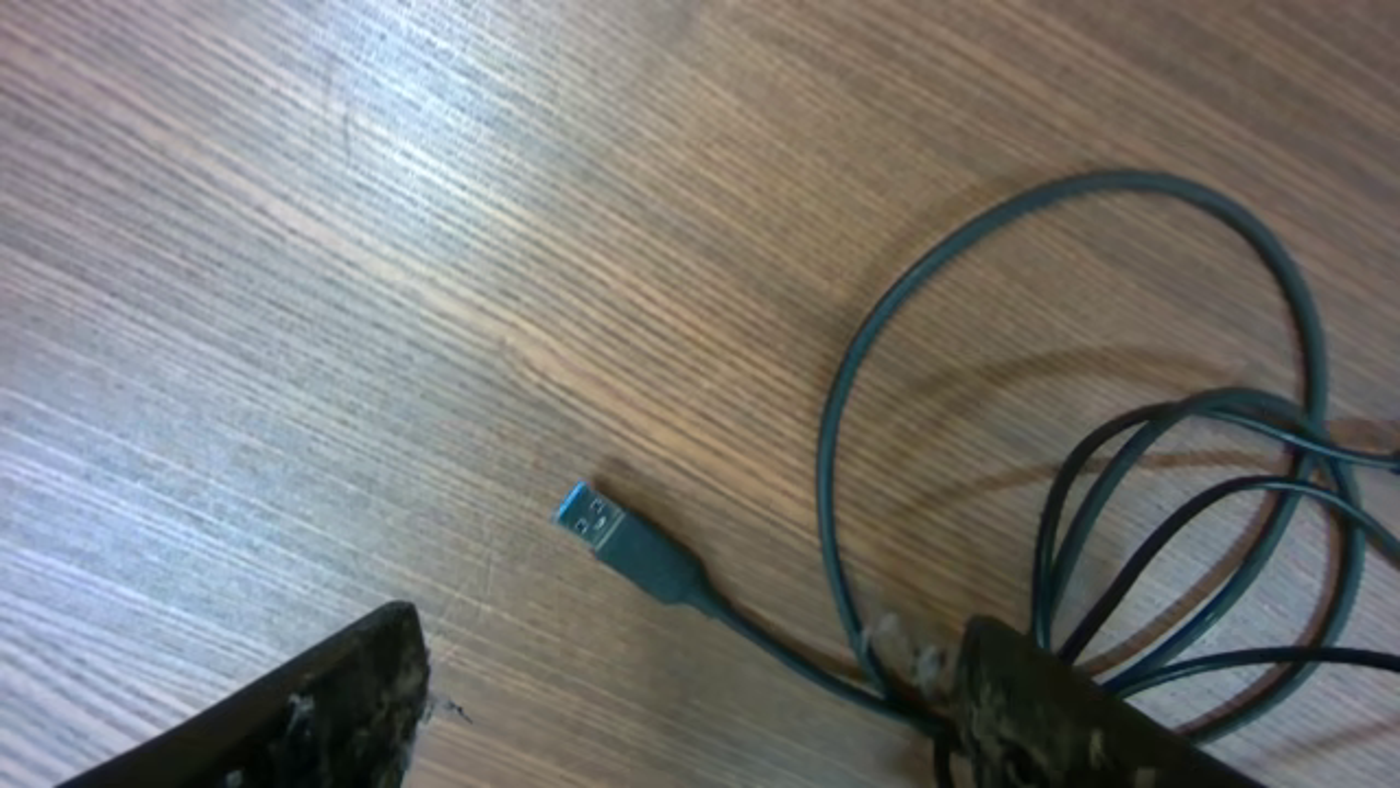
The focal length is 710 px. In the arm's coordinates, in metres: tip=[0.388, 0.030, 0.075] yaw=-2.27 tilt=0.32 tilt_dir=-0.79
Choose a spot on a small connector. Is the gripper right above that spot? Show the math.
Small connector: at (628, 543)
Where the gripper would land: (687, 481)
Error right in the picture ≈ -0.014 m
Error up in the picture ≈ -0.013 m
Picture right, in the arm's axes = (cos(yaw), sin(yaw)) = (cos(-2.27), sin(-2.27)) = (-0.644, -0.765)
Picture up, in the arm's axes = (-sin(yaw), cos(yaw)) = (0.765, -0.644)
Move = error right × picture right + error up × picture up = -0.014 × (-0.644, -0.765) + (-0.013) × (0.765, -0.644) = (-0.001, 0.019) m
New position = tip + move = (0.388, 0.030) + (-0.001, 0.019) = (0.387, 0.049) m
Distance to move = √((-0.001)² + 0.019²) = 0.019 m
Lined up (within 0.02 m)? 0.019 < 0.02, so yes
